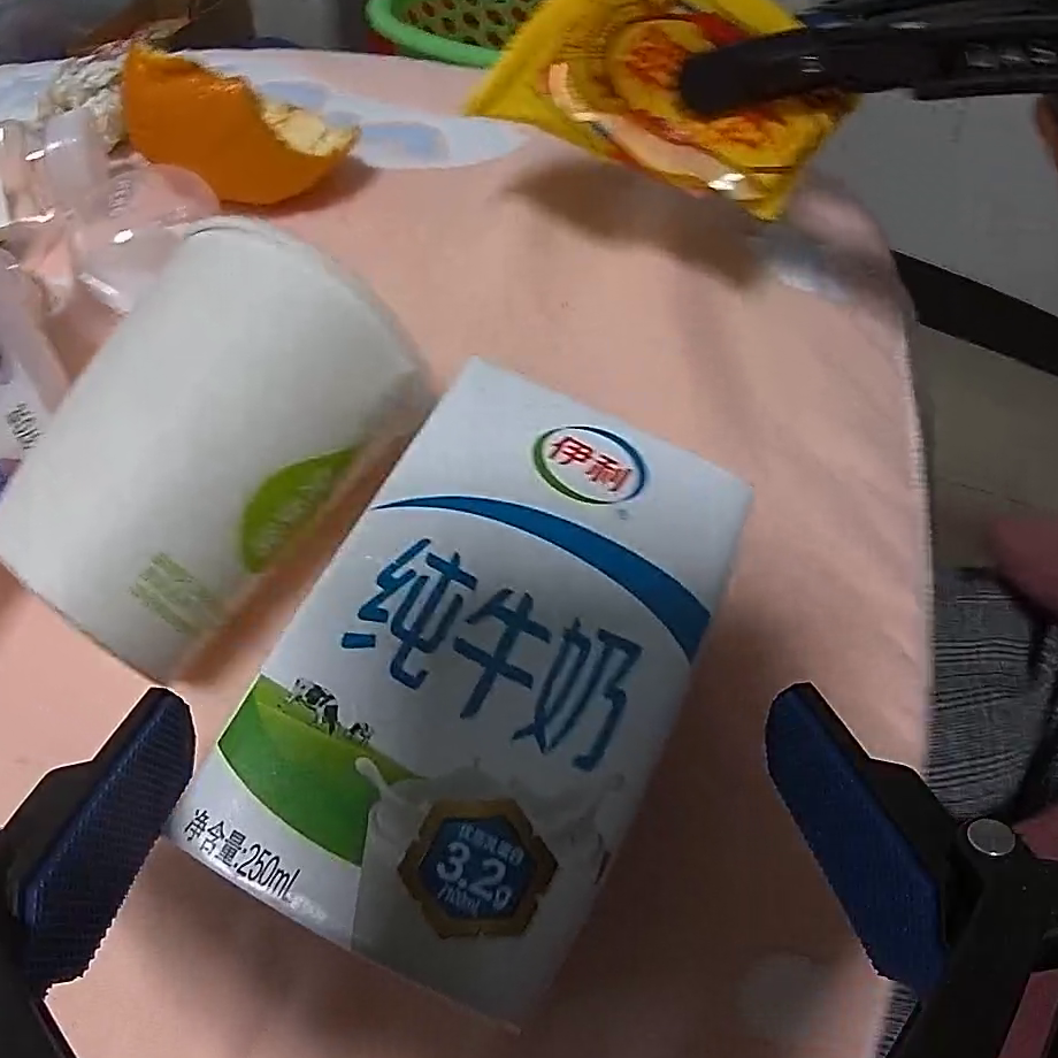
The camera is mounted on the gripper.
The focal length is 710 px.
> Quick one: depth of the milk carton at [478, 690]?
10.9 centimeters
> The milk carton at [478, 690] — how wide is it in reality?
6.3 centimeters
